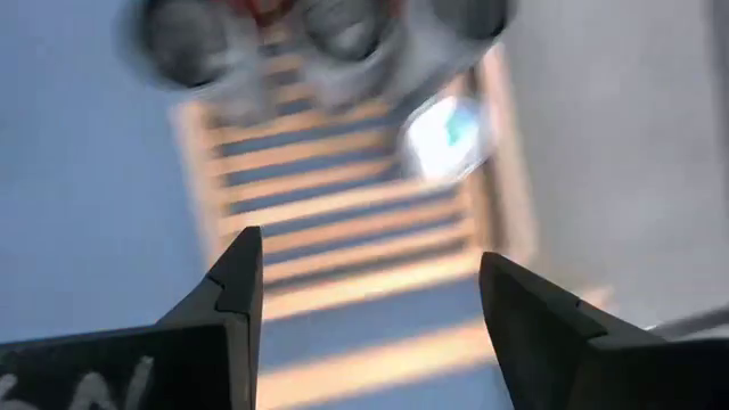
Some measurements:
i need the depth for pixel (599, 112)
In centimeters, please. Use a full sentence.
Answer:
In camera coordinates, pixel (599, 112) has a depth of 37.4 cm.
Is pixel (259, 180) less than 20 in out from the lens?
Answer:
Yes
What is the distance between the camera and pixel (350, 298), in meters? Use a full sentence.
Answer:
Measured from the camera, pixel (350, 298) is 0.332 m away.
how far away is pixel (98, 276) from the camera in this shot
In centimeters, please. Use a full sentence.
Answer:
The z-distance from the camera to pixel (98, 276) is 32.4 cm.
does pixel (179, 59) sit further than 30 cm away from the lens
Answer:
No
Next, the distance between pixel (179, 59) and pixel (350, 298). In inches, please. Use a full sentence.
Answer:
Measured in 3D, the distance from pixel (179, 59) to pixel (350, 298) is 9.1 in.
